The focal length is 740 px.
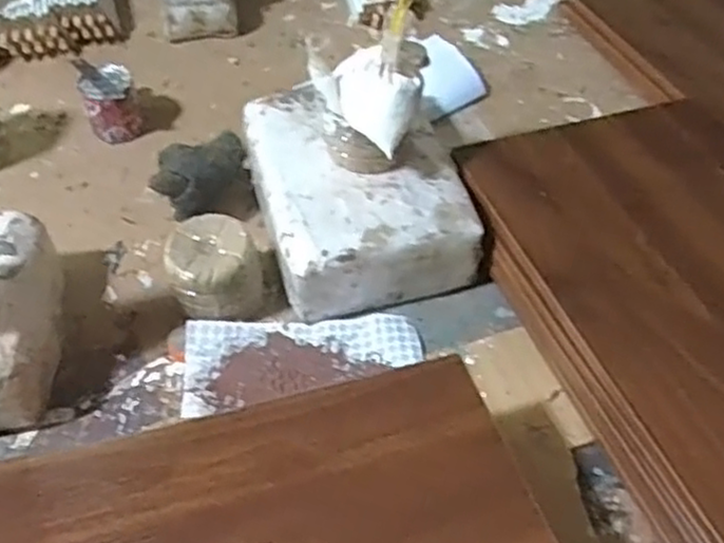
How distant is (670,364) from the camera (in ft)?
2.129

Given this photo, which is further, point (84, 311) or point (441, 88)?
point (441, 88)

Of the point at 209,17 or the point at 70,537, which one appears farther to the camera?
the point at 209,17

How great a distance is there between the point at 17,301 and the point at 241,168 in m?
0.290

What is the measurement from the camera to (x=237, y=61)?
1076 millimetres

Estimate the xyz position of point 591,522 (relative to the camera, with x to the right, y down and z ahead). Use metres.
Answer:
(0.194, 0.212, 0.626)

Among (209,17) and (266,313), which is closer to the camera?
(266,313)

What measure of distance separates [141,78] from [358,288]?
20.74 inches

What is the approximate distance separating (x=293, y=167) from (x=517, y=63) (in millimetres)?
475

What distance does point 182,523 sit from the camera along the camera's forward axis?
48.8cm

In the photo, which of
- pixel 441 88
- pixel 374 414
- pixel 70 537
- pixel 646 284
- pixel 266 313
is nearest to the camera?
pixel 70 537

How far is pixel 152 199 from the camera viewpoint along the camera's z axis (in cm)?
89.5

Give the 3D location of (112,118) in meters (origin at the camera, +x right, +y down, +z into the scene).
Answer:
(-0.311, -0.190, 0.923)

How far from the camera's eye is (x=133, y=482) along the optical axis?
508 mm

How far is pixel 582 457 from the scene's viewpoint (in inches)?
26.36

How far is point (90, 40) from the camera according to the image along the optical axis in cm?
106.4

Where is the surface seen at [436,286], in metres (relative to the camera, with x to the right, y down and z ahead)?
(0.079, 0.016, 0.787)

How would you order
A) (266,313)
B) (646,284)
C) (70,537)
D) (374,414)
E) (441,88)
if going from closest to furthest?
(70,537), (374,414), (646,284), (266,313), (441,88)

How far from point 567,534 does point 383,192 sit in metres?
0.362

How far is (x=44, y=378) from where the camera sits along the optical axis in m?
0.692

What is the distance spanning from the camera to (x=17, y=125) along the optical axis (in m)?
0.968

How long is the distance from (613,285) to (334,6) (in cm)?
68.8

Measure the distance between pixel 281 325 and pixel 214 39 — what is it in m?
0.529
